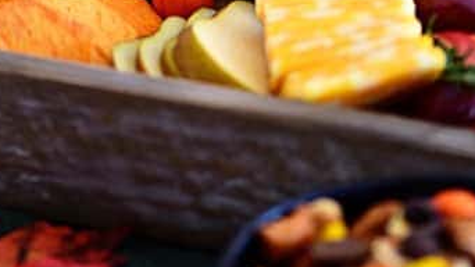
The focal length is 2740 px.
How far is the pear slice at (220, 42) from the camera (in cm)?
81.0
